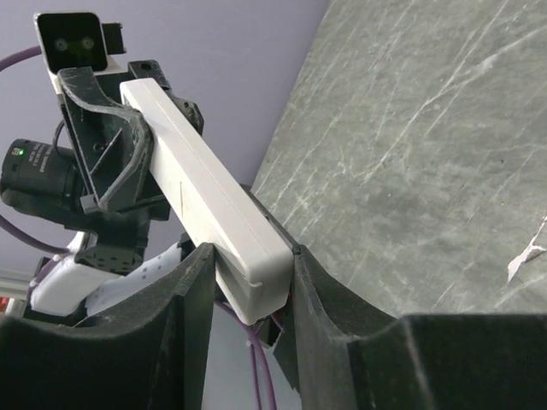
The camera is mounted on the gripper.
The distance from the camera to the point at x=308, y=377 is 8.8 cm.
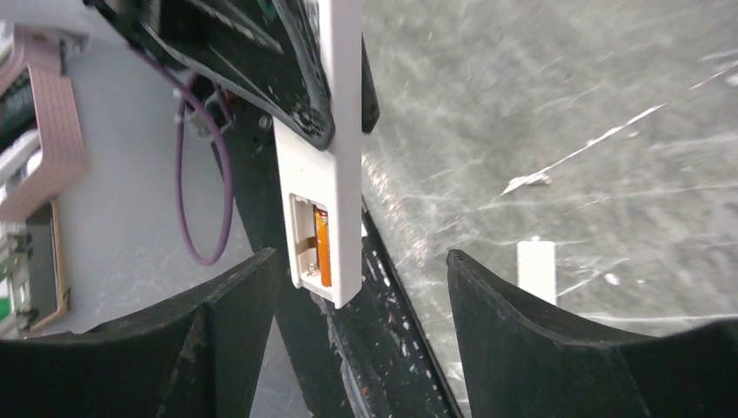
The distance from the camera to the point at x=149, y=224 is 44.4 cm.
